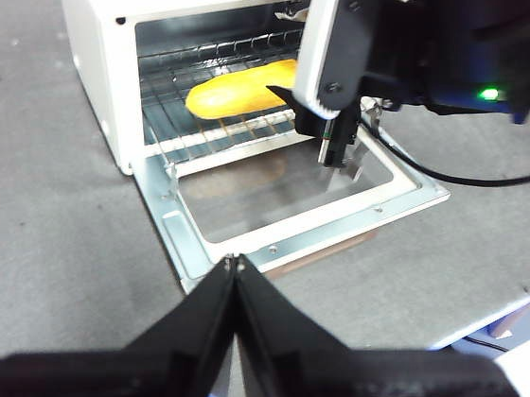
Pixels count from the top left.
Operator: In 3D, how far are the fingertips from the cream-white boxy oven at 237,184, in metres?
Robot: 0.360 metres
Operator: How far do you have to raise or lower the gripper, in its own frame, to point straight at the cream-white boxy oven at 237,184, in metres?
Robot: 0.102 metres down
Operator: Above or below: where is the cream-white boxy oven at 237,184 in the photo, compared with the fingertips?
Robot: above
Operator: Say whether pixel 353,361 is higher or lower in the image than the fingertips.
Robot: lower
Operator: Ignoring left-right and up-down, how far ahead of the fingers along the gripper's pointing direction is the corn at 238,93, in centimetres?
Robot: 31.8 centimetres
